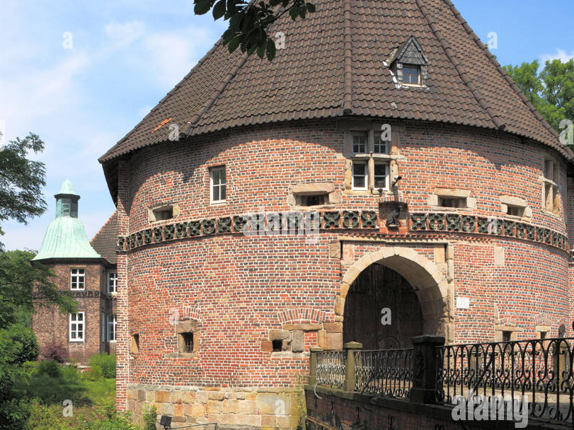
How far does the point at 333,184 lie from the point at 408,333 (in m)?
5.61

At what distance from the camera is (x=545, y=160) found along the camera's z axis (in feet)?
69.9

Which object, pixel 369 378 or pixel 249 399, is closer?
pixel 369 378

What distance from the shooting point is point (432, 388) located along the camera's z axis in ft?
32.5

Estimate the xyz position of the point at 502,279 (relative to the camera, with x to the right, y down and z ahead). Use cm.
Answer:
(541, 161, 1936)

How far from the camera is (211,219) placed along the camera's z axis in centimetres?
1942

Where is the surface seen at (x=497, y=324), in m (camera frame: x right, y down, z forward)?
(5.23, 2.74, 19.06)

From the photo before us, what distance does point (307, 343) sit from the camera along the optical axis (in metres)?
18.4

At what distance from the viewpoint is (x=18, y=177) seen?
2642 cm

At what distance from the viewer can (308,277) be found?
18496 millimetres

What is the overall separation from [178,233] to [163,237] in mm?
583

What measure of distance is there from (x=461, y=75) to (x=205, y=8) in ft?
52.8

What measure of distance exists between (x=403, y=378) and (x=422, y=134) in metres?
9.08

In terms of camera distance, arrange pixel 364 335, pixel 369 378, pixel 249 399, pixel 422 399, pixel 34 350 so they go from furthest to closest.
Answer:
pixel 34 350 → pixel 364 335 → pixel 249 399 → pixel 369 378 → pixel 422 399

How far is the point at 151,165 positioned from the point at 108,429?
7291 mm

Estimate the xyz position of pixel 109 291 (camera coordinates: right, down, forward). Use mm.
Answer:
(-11665, 4997, 50271)

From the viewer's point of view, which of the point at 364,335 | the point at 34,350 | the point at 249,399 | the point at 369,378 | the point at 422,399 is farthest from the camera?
the point at 34,350

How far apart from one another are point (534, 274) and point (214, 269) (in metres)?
8.31

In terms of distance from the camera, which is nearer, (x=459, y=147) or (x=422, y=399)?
(x=422, y=399)

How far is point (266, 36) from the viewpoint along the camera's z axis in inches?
229

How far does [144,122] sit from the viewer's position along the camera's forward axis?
76.9 ft

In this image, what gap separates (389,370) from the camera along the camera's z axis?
11996mm

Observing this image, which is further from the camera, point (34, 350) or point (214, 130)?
point (34, 350)
